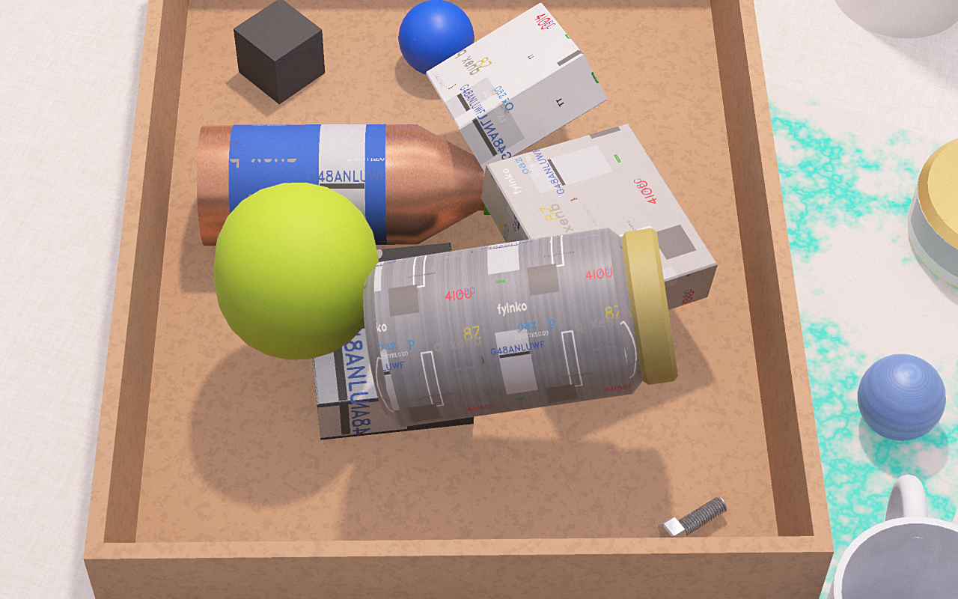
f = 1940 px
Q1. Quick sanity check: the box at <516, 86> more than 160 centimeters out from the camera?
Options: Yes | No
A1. No

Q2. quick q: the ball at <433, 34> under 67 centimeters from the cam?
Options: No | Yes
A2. No

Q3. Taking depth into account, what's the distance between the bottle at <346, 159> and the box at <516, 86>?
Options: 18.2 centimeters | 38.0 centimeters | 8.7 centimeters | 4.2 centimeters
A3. 8.7 centimeters

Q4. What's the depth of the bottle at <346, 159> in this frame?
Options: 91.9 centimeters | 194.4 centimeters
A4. 91.9 centimeters

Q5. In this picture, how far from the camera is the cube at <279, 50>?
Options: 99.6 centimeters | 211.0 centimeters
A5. 99.6 centimeters

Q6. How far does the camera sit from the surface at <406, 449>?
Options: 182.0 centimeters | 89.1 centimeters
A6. 89.1 centimeters

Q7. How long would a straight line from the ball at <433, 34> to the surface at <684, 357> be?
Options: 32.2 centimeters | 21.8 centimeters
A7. 21.8 centimeters

